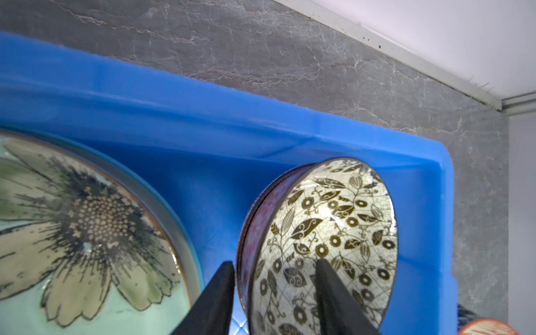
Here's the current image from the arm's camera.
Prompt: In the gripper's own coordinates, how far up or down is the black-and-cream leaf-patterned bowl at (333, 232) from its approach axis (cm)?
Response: 3.0 centimeters down

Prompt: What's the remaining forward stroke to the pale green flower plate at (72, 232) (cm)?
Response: 1.0 centimeters

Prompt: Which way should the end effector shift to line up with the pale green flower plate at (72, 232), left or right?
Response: Left

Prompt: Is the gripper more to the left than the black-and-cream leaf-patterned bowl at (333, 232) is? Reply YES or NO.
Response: YES

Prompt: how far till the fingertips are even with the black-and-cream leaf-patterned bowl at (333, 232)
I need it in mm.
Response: 56 millimeters

